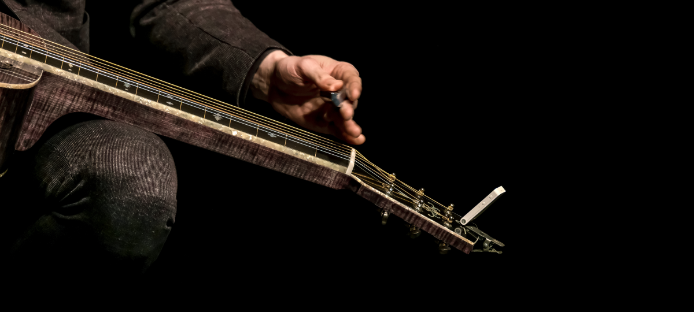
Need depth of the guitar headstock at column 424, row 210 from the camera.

approximately 773 mm

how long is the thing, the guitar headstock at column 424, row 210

approximately 185 mm

